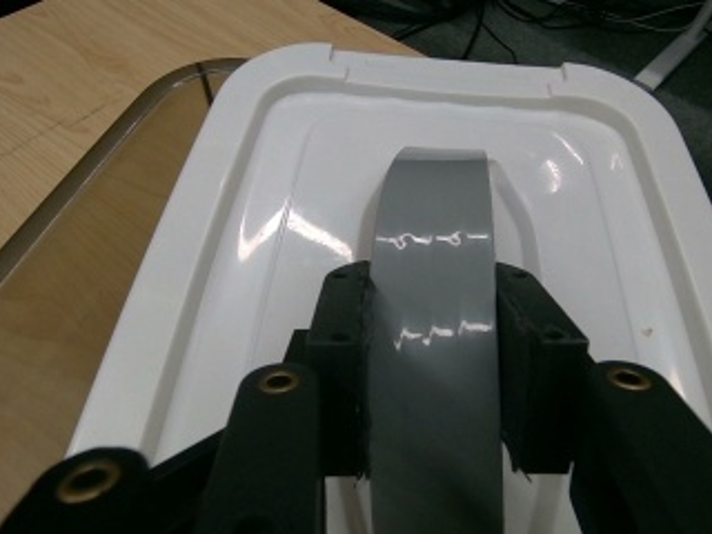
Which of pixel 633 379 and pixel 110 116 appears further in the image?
pixel 110 116

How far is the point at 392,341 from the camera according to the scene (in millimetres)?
87

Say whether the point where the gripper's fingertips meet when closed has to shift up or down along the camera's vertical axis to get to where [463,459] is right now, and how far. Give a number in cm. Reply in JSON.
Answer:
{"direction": "down", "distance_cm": 2.6}

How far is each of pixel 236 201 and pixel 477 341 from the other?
0.351ft

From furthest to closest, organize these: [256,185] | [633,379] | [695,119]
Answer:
[695,119] > [256,185] > [633,379]

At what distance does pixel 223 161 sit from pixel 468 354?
4.58 inches

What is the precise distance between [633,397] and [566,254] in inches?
3.93

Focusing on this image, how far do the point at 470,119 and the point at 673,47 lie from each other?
5.628ft

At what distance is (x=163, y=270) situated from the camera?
132 millimetres

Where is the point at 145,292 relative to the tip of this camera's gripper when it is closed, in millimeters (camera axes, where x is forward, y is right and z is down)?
(14, -69, 0)

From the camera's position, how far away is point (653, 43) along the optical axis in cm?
151.5

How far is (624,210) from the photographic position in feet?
0.536

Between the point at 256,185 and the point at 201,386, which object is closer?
the point at 201,386

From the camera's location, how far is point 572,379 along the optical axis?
70 mm

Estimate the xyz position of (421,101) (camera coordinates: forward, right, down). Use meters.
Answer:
(0.189, 0.026, -0.065)

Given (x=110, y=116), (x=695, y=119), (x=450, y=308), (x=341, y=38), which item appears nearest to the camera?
(x=450, y=308)

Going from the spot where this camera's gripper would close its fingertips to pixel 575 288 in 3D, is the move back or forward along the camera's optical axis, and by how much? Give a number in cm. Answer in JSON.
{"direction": "forward", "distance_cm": 3.2}

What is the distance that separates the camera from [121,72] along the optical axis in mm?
401

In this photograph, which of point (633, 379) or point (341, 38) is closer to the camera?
point (633, 379)

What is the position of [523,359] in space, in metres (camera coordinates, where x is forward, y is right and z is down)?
(0.073, 0.026, 0.014)

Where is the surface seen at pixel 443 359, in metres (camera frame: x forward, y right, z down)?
(0.084, 0.016, 0.016)

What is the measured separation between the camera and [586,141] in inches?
7.06

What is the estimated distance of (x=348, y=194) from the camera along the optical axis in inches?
6.61

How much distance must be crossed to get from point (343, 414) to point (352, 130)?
13.3cm

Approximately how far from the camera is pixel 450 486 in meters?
0.080

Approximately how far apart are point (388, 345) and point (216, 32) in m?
0.429

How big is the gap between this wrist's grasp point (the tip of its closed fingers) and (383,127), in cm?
9.4
